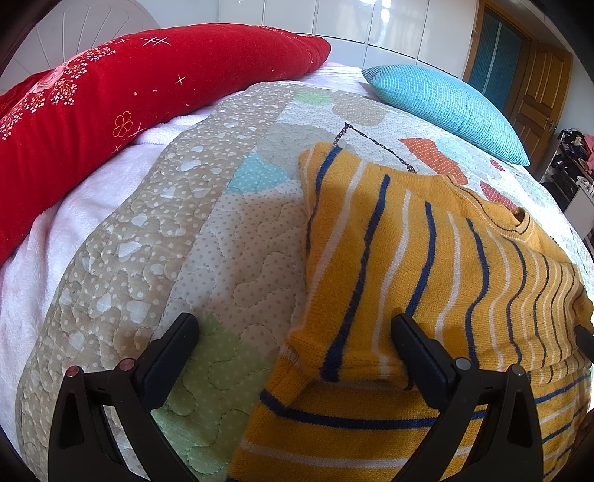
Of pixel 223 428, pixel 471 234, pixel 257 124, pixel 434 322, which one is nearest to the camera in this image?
pixel 223 428

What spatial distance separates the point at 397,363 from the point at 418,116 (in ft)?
1.56

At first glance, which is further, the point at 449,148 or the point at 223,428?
the point at 449,148

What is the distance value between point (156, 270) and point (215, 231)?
45 mm

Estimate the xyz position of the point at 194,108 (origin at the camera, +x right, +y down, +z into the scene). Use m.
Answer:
(-0.157, -0.220, 0.285)

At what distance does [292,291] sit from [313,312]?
1.35 inches

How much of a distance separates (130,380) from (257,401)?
0.06 m

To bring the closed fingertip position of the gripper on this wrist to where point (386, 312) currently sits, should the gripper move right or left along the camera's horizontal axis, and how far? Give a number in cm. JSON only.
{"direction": "right", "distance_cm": 4.3}

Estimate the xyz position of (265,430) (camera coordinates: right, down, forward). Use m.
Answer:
(-0.012, 0.075, 0.070)

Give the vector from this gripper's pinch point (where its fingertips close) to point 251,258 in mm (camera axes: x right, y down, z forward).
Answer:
(-25, -28, 1)

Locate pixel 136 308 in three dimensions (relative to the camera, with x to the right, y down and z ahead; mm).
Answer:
(-87, 34, 101)

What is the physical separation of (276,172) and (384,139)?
0.616 feet

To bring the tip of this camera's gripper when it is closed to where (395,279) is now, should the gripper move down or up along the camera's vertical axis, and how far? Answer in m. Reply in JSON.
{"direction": "up", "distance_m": 0.019}

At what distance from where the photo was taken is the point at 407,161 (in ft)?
0.81

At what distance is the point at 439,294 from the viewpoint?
10.5 cm

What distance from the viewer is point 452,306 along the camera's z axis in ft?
0.34

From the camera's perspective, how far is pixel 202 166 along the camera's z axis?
0.586 ft

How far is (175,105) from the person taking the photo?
242 mm

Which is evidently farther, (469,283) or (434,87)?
(434,87)

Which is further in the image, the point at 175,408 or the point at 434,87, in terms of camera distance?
the point at 434,87

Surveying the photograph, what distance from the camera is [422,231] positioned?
0.13 metres

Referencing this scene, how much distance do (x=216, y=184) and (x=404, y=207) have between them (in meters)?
0.14

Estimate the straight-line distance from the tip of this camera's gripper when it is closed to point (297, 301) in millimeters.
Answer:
13

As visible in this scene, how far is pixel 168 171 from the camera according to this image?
0.17 meters

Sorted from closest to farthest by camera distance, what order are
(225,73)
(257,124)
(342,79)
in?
(257,124)
(225,73)
(342,79)

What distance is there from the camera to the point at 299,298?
0.394 ft

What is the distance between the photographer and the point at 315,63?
57.1cm
